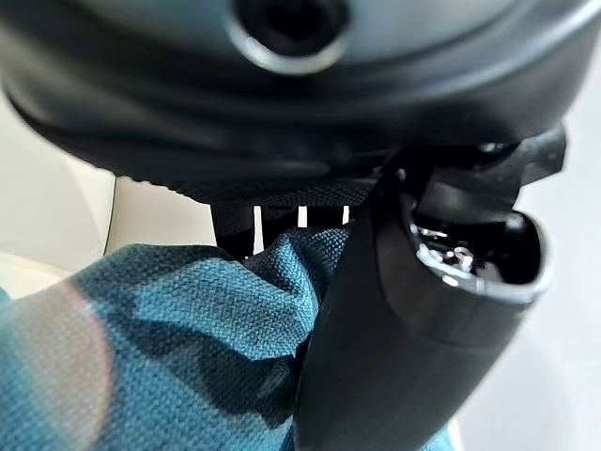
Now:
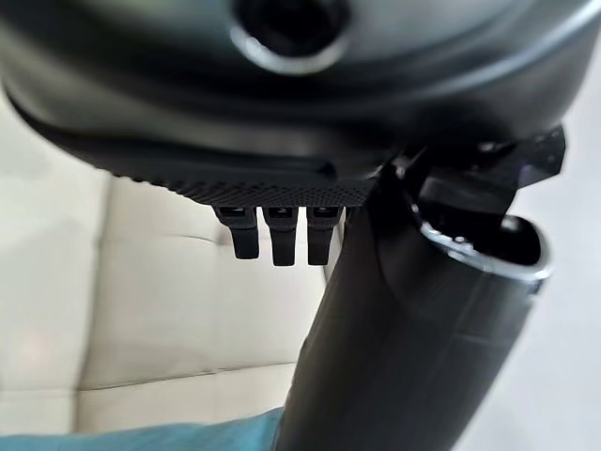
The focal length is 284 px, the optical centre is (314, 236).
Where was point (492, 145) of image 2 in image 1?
on the gripper
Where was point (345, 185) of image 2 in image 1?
on the gripper
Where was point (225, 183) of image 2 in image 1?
on the gripper
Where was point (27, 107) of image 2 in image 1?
on the gripper
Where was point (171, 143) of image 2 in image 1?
on the gripper
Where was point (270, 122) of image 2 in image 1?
on the gripper
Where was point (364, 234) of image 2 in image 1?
on the gripper
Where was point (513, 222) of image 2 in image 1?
on the gripper
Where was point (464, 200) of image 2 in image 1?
on the gripper
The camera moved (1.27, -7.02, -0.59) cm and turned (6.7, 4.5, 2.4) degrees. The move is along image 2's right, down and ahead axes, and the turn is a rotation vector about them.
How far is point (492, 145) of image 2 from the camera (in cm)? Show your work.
Same point in image 1: it moves with the camera, so can't triangulate
Estimated depth ≈ 6.5 cm
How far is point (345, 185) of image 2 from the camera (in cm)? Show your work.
Same point in image 1: it moves with the camera, so can't triangulate
Estimated depth ≈ 7.7 cm
